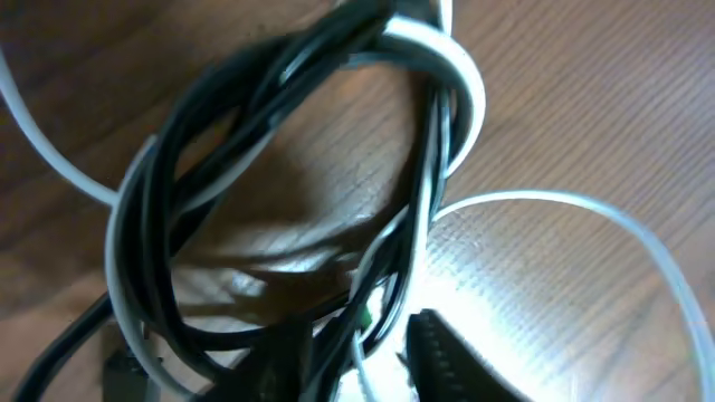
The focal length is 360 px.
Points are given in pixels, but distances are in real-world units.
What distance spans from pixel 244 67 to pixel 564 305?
17.1cm

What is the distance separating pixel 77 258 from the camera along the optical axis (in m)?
0.106

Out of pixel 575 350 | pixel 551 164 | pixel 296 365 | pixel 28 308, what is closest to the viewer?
pixel 296 365

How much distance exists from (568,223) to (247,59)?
0.478 feet

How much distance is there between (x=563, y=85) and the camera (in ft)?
0.468

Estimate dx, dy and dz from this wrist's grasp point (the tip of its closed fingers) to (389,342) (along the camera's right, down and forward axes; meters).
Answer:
(0.012, 0.020, 0.042)

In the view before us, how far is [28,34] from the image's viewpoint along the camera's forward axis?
92 mm

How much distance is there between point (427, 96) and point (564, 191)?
3.05 inches

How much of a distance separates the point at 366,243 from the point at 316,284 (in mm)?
23

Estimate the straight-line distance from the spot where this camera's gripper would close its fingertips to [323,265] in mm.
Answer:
38

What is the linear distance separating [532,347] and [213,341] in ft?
0.468

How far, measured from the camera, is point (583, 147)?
15.3cm

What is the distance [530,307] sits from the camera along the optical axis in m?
0.165

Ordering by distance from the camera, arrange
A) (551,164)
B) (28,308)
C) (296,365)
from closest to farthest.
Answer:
(296,365), (28,308), (551,164)

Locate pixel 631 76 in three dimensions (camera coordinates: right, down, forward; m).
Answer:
(0.115, -0.053, 0.152)

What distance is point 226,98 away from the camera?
10.0 centimetres

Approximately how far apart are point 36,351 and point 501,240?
0.541 ft

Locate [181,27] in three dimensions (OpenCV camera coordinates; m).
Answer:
(-0.050, -0.049, 0.101)

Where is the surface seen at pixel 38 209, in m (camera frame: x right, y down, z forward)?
(-0.090, 0.002, 0.101)

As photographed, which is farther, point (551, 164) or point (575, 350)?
point (575, 350)

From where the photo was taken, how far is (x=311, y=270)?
129 mm

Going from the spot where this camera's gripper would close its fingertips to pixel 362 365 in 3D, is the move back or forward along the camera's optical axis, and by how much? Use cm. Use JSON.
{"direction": "forward", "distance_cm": 3.2}

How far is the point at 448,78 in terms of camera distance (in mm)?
114

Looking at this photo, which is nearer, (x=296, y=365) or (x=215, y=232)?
(x=296, y=365)

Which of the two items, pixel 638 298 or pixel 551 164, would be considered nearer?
pixel 551 164

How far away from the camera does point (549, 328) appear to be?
17.2 cm

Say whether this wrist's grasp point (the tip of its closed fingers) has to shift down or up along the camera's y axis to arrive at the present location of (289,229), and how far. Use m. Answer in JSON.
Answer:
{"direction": "up", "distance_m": 0.024}
